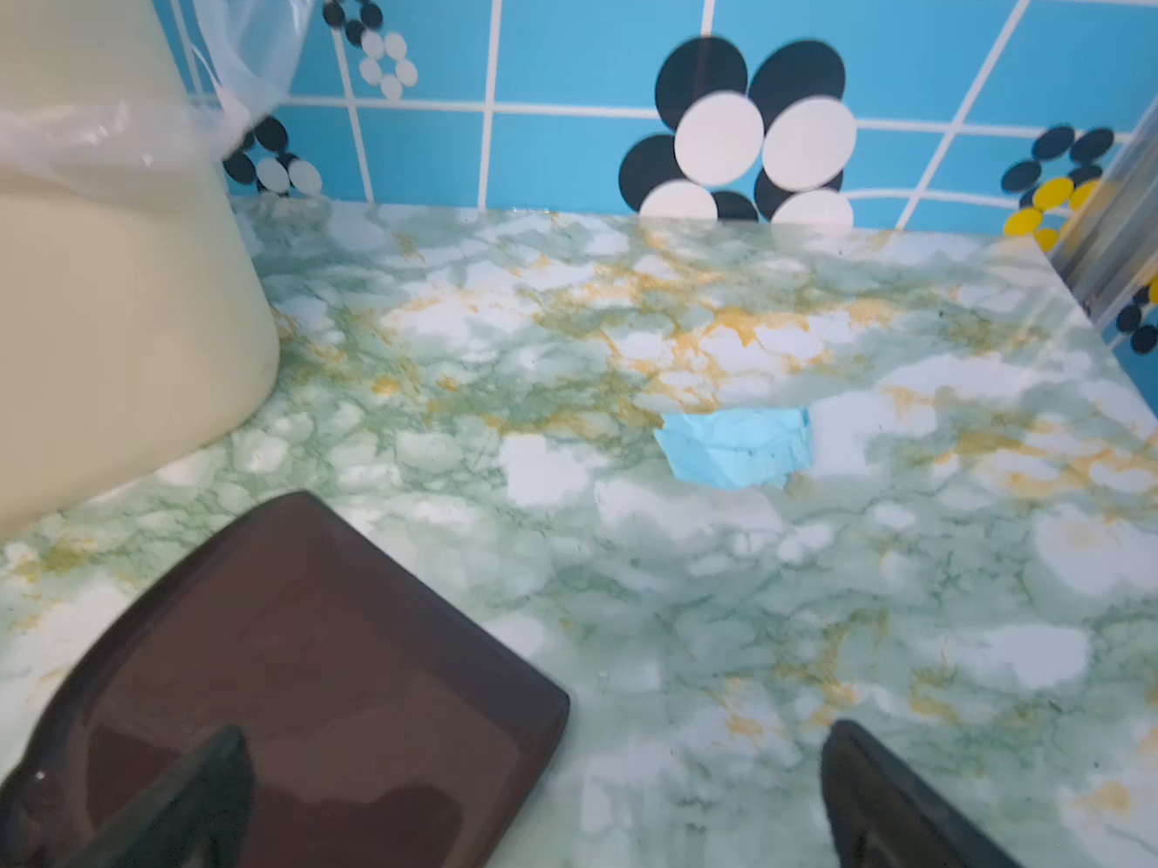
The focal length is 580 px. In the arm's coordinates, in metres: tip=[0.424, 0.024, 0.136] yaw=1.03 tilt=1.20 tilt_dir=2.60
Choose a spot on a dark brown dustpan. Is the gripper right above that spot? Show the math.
Dark brown dustpan: at (404, 725)
Spot straight below the gripper: (531, 866)
Offset right in the picture ~ -0.046 m
Offset up in the picture ~ 0.040 m
Picture right, in the arm's axes = (cos(yaw), sin(yaw)) = (cos(1.03), sin(1.03)) = (0.515, 0.857)
Picture up, in the arm's axes = (-sin(yaw), cos(yaw)) = (-0.857, 0.515)
Move = offset right * picture right + offset up * picture up = -0.046 * (0.515, 0.857) + 0.040 * (-0.857, 0.515) = (-0.058, -0.019) m
New position = tip + move = (0.424, 0.024) + (-0.058, -0.019) = (0.366, 0.005) m
Distance to move = sqrt((-0.058)**2 + (-0.019)**2) = 0.061 m
Lined up (within 0.02 m)? 0.061 >= 0.02, so no
